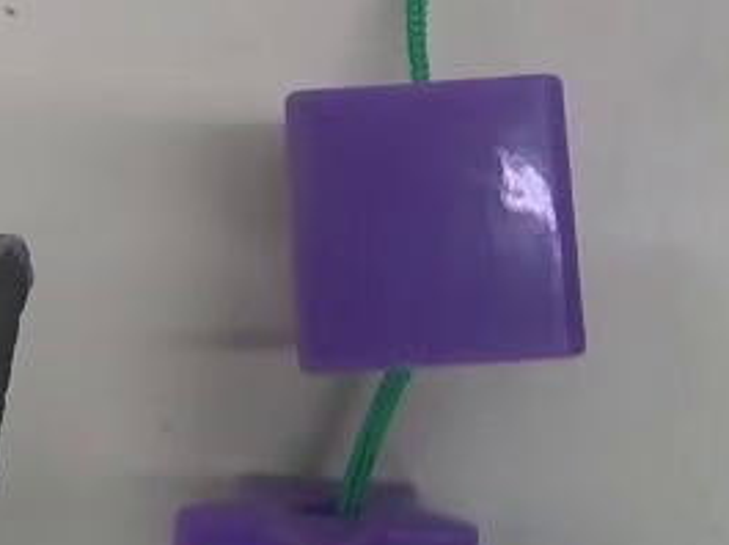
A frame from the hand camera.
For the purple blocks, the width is 26 millimetres.
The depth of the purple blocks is 101 millimetres.
